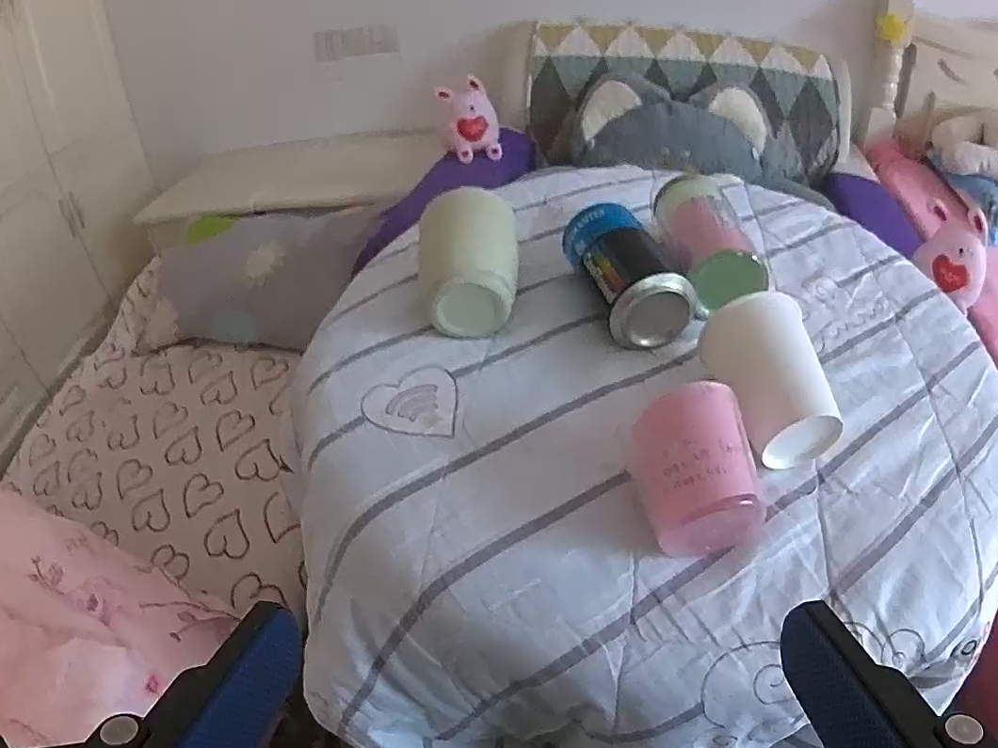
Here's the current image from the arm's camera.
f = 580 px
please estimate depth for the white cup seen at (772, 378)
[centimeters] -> 30.0 cm
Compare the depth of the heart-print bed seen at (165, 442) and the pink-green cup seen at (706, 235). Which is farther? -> the heart-print bed
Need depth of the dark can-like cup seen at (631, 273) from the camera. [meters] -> 0.362 m
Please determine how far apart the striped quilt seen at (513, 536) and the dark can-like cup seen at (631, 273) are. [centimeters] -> 18.6 cm
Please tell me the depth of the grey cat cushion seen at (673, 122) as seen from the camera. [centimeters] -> 93.6 cm
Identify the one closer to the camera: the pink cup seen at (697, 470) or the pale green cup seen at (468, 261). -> the pink cup
